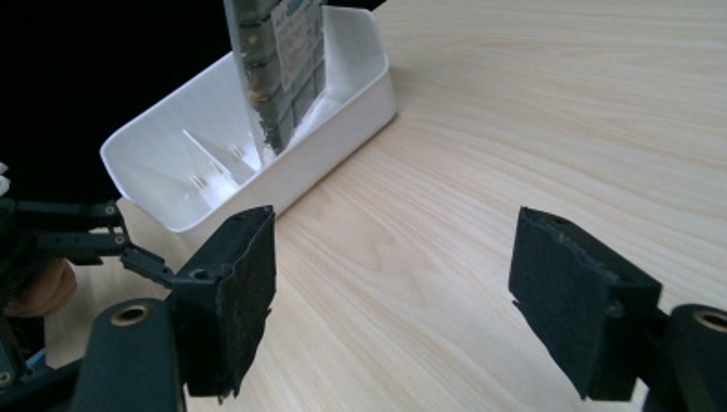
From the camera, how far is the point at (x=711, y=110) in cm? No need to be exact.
25 cm

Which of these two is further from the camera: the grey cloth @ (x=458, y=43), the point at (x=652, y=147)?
I can't tell, because I don't see any grey cloth.

